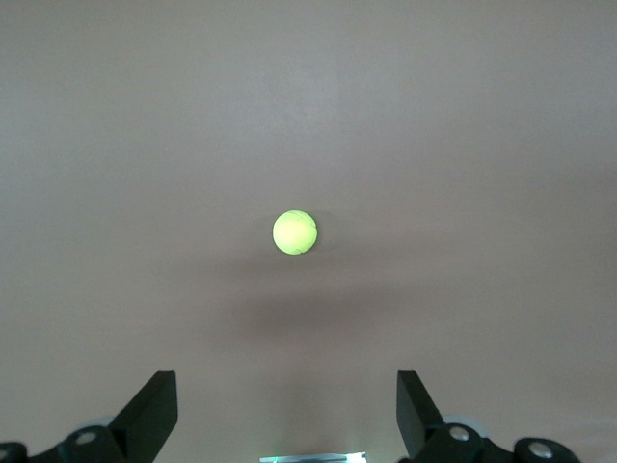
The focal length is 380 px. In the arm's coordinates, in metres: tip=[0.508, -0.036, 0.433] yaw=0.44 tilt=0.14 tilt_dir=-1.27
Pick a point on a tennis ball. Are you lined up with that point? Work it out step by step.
Tennis ball: pixel (294, 231)
Where the gripper would land: (309, 217)
Gap right in the picture ~ -0.022 m
Gap up in the picture ~ -0.018 m
Picture right, in the arm's axes = (cos(yaw), sin(yaw)) = (cos(0.44), sin(0.44)) = (0.905, 0.426)
Picture up, in the arm's axes = (-sin(yaw), cos(yaw)) = (-0.426, 0.905)
Move = gap right * picture right + gap up * picture up = -0.022 * (0.905, 0.426) + (-0.018) * (-0.426, 0.905) = (-0.012, -0.026) m
New position = tip + move = (0.508, -0.036) + (-0.012, -0.026) = (0.496, -0.062) m
Length of the move = sqrt((-0.012)**2 + (-0.026)**2) = 0.029 m
Lined up (within 0.02 m)? 0.029 >= 0.02, so no
